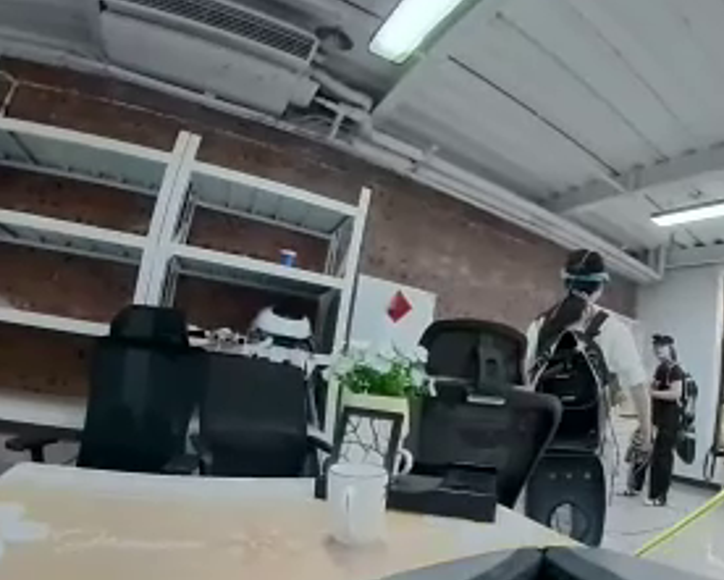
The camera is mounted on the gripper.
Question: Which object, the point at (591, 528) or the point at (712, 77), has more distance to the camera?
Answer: The farther one is the point at (712, 77).

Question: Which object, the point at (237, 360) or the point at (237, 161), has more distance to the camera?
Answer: The farther one is the point at (237, 161).

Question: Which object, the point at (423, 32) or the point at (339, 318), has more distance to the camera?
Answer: The farther one is the point at (339, 318).

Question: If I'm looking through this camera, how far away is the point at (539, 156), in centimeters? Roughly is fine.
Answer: Looks like 298 centimetres.

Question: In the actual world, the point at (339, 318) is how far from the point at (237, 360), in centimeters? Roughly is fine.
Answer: Approximately 61 centimetres.

